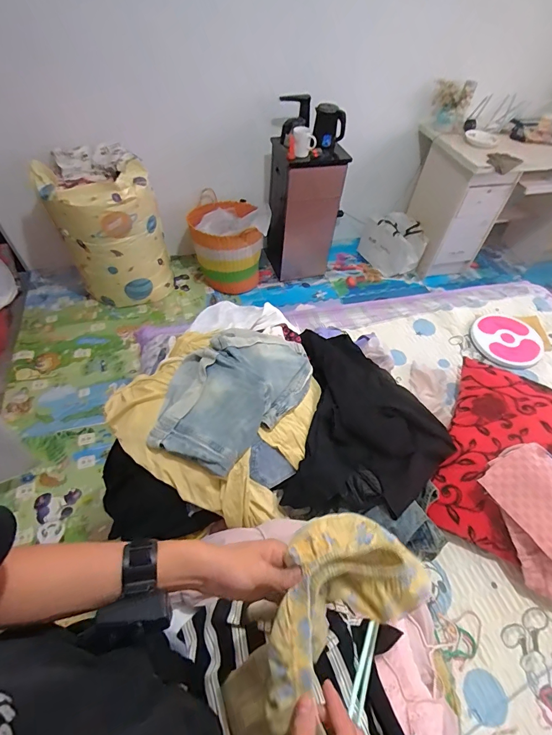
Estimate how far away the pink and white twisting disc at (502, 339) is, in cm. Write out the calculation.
Opposite edges: (469, 329), (543, 354)
True size ≈ 30.5 cm
Apparent size = √((543 − 469)² + (354 − 329)²) = 78 px
Focal length ≈ 370 px
Depth = focal length × true size / apparent size = 370 × 30.5 / 78 = 144.7 cm
